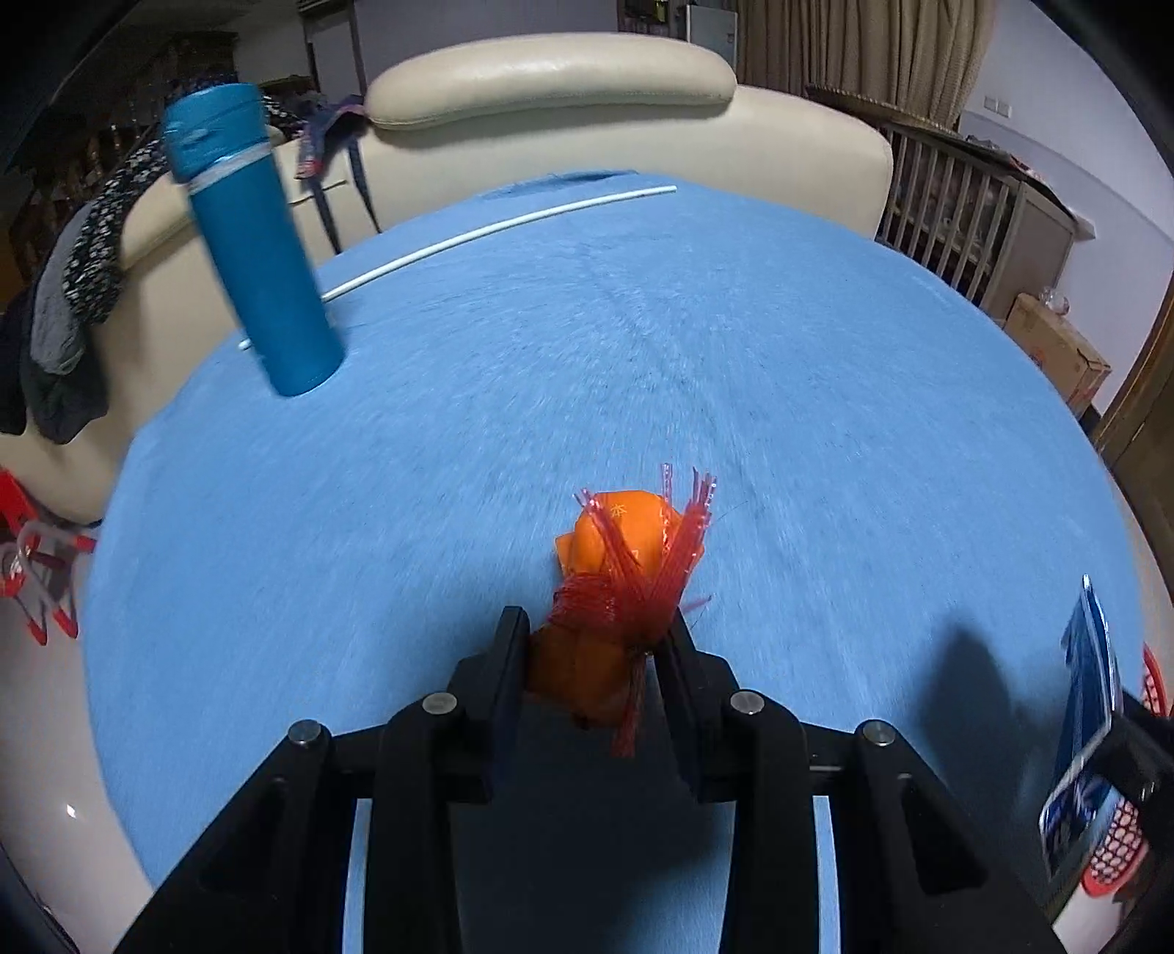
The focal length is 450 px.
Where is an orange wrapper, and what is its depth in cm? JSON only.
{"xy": [629, 555], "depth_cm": 11.5}
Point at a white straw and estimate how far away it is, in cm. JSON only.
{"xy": [658, 190], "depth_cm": 48.8}
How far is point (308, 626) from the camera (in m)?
0.160
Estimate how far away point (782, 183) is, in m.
0.542
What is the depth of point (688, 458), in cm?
20.6
